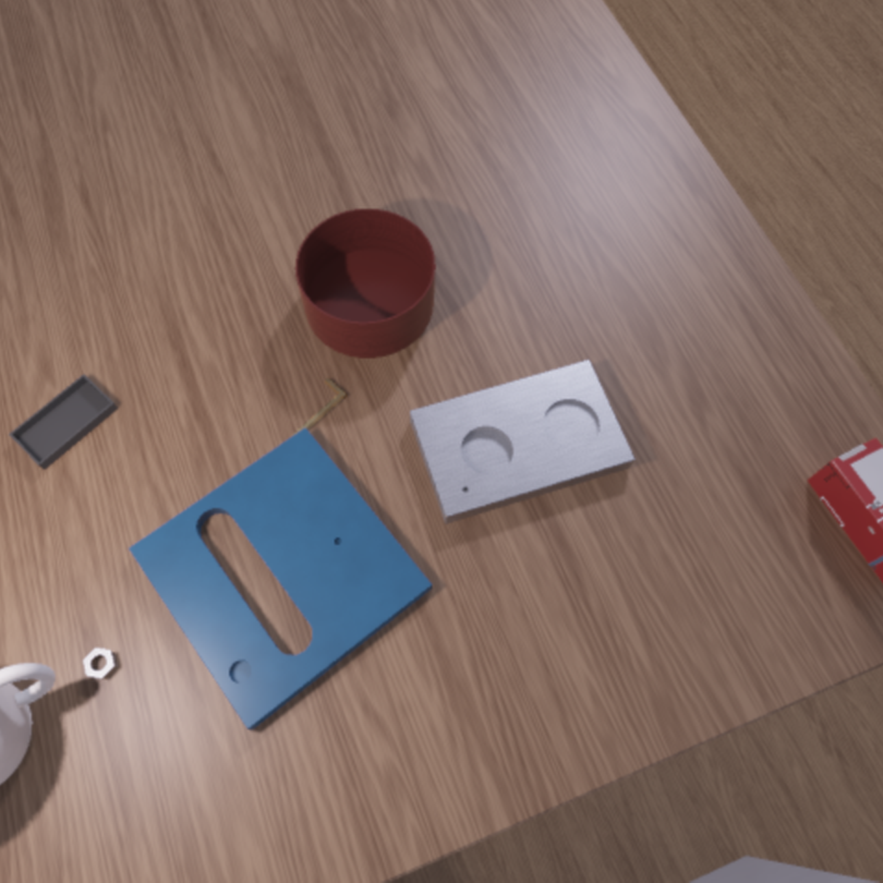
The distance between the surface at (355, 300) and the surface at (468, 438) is 17.0 centimeters.
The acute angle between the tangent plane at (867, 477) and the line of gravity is 90°.
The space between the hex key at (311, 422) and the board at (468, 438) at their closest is 5.7 centimeters.
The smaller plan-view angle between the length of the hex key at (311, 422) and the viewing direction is 40°.
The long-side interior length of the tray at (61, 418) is 7.2 centimeters.
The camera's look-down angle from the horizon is 66°.
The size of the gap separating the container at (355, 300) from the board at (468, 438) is 6.5 centimeters.
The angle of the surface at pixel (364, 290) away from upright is 90°.
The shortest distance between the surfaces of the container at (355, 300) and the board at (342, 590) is 8.0 centimeters.
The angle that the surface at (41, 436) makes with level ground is 0°.
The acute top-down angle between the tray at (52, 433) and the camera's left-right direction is 48°.
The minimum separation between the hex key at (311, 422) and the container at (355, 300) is 2.7 centimeters.
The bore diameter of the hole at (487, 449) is 4.2 centimeters.
